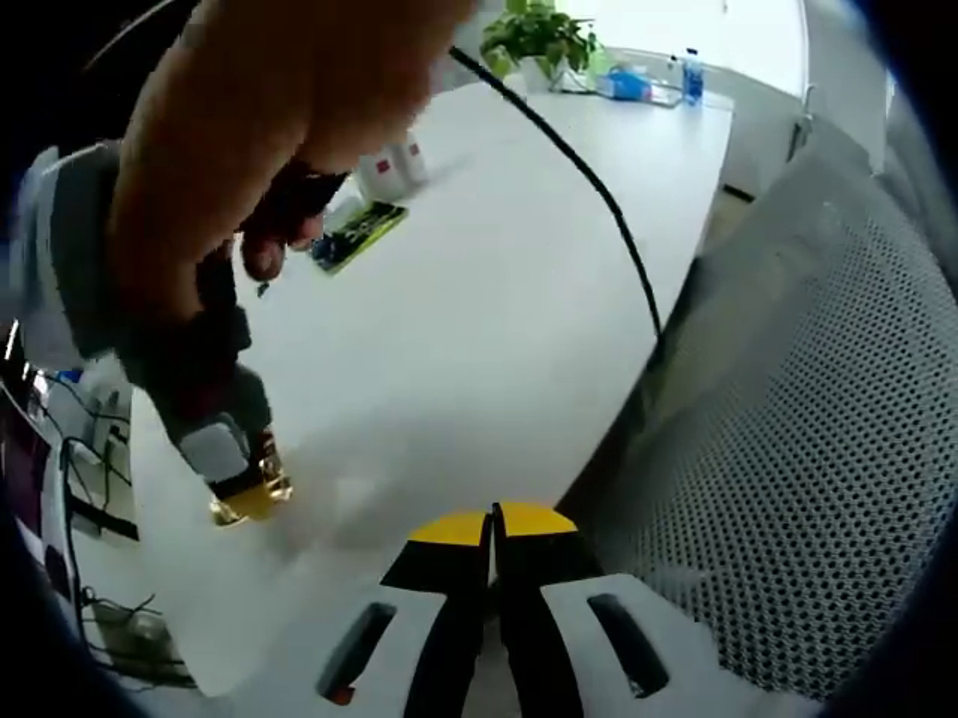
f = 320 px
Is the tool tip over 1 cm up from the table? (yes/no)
yes
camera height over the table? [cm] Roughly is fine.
approx. 16 cm
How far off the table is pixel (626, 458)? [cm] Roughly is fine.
approx. 0 cm
